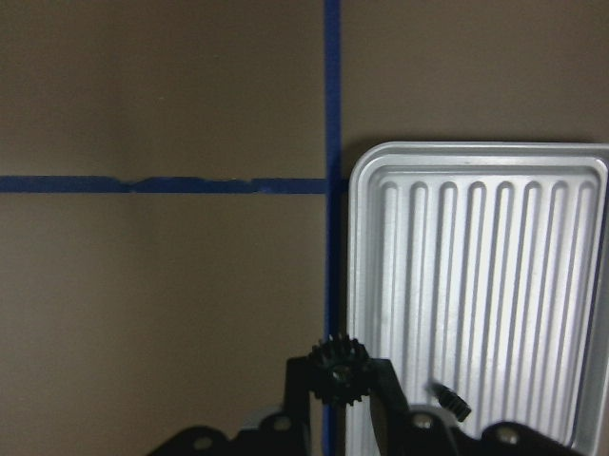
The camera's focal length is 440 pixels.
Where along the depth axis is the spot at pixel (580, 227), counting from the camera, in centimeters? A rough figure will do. 33 centimeters
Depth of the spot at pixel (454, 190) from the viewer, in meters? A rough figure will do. 0.31 meters
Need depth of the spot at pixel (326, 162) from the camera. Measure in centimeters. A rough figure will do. 30 centimeters
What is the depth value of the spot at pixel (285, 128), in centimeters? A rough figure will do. 29 centimeters
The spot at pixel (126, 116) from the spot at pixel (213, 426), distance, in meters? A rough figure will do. 0.23 meters
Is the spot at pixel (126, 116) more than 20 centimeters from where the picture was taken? yes
